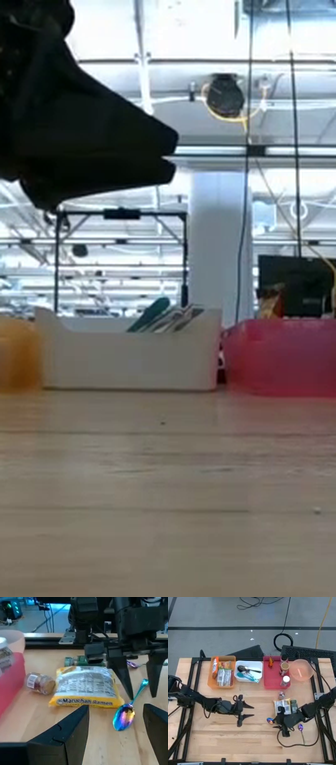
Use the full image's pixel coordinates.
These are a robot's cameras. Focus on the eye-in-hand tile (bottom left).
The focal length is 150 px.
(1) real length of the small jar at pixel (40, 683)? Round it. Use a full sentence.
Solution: The overall length of the small jar at pixel (40, 683) works out to 6 centimetres.
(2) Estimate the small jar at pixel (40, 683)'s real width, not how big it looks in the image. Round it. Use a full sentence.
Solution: Edge to edge, the small jar at pixel (40, 683) spans 4 centimetres.
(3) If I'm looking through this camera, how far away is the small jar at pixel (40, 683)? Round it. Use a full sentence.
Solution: The camera's distance to the small jar at pixel (40, 683) comes out to 32 centimetres.
